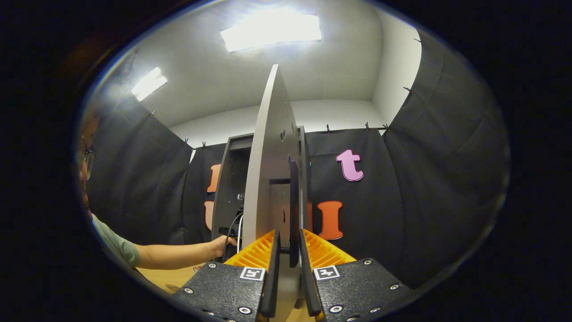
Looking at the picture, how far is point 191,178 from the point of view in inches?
34.58

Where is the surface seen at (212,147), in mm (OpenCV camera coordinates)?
(-596, -155, 1024)

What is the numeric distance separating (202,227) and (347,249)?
927mm

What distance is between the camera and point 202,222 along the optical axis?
73.0 cm

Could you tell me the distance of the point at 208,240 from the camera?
0.668 metres

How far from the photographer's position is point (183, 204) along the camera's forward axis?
0.781 meters

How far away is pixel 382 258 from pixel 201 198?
1.309m

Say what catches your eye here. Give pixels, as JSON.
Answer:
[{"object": "door", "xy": [270, 179]}]

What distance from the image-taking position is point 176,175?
0.870m

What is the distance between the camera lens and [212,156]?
0.972 meters

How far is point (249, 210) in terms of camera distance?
129mm

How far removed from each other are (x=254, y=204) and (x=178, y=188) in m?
1.044

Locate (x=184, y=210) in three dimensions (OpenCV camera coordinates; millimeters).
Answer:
(-705, 358, 760)

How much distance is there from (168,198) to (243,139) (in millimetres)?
847

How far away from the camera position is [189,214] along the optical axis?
74.9 centimetres
